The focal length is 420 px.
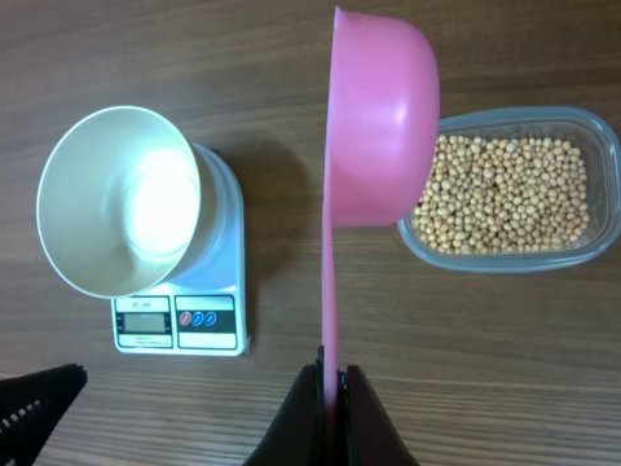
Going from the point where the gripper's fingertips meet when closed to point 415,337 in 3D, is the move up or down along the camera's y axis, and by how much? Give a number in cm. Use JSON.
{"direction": "down", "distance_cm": 6.1}

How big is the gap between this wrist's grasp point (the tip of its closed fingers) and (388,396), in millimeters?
320

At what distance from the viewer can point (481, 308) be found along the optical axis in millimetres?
366

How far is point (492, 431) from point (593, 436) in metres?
0.079

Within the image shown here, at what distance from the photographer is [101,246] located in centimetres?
42.1

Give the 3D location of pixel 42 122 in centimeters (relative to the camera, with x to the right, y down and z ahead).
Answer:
(-33.3, -13.8, 53.7)

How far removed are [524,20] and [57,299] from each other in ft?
1.908

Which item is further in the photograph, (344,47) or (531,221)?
(531,221)

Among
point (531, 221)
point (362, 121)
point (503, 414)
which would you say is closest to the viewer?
point (362, 121)

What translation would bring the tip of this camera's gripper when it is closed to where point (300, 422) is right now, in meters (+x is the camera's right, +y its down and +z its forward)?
(-0.007, -0.004, -0.028)

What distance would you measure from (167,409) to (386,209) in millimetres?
427

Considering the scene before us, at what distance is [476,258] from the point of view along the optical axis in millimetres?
306

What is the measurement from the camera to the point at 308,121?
0.431m

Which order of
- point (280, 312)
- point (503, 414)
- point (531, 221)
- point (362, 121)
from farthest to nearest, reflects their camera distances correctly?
1. point (280, 312)
2. point (503, 414)
3. point (531, 221)
4. point (362, 121)

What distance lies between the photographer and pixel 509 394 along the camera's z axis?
13.94 inches

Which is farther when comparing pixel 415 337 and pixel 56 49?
pixel 56 49

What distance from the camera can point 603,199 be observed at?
0.295 m

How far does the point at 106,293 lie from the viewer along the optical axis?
0.370 meters

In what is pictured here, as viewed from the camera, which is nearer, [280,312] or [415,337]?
[415,337]

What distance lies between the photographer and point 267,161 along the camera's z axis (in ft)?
1.447

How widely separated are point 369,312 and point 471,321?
0.304 ft

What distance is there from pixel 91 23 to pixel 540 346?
61.4cm

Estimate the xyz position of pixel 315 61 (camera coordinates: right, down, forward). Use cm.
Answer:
(0.5, -17.8, 43.5)

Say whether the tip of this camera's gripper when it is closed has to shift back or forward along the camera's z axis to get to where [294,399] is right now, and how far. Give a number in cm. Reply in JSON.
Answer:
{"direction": "back", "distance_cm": 1.9}

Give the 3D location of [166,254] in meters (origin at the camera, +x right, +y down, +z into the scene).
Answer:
(-0.142, 0.021, 0.425)

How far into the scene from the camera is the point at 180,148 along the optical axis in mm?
402

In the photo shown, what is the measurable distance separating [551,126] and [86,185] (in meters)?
0.415
